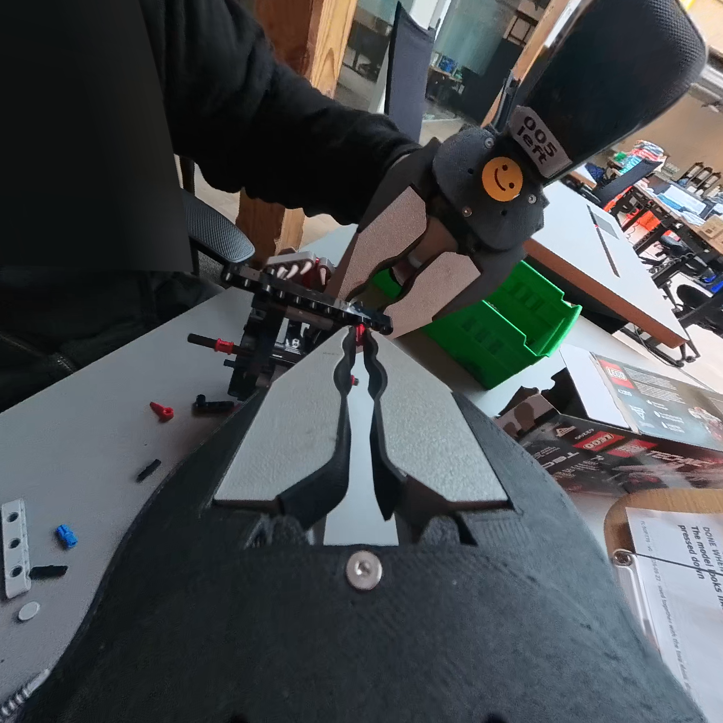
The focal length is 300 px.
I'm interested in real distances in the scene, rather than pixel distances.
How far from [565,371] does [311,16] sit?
94.3 cm

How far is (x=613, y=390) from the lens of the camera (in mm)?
280

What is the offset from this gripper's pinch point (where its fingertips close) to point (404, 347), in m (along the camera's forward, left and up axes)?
(0.280, -0.062, 0.006)

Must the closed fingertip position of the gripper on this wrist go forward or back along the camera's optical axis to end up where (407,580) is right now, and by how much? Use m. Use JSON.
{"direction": "back", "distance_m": 0.104}

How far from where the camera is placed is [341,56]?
33.03 inches

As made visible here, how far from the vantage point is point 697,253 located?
250.6cm

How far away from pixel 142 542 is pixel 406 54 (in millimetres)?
1463

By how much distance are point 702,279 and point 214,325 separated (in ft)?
15.965

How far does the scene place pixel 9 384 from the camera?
9.12 inches

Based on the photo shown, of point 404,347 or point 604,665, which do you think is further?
point 404,347

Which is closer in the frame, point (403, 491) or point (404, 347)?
point (403, 491)

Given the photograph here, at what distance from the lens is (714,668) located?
196 millimetres

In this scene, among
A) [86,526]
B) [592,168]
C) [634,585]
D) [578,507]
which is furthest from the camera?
[592,168]

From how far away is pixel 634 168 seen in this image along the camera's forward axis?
2583 millimetres

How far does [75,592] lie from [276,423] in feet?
0.709

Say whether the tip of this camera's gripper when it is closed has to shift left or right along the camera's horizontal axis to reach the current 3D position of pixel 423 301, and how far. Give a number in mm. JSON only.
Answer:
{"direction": "right", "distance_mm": 37}

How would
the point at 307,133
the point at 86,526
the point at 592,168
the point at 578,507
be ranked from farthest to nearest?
the point at 592,168
the point at 578,507
the point at 307,133
the point at 86,526

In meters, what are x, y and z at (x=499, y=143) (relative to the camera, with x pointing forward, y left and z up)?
(0.175, -0.080, 0.126)

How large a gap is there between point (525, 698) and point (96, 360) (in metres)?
0.359

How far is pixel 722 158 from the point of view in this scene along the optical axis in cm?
459.8

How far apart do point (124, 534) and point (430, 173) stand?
30.3 centimetres

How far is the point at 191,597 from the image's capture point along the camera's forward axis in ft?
0.152

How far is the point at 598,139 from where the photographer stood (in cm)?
12.6

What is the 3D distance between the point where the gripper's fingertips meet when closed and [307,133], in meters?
0.264

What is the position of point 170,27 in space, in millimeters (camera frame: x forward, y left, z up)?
(241, 151, 265)

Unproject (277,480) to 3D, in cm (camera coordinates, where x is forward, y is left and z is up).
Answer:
(6.8, 1.9, -2.7)

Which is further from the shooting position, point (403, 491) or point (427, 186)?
point (427, 186)
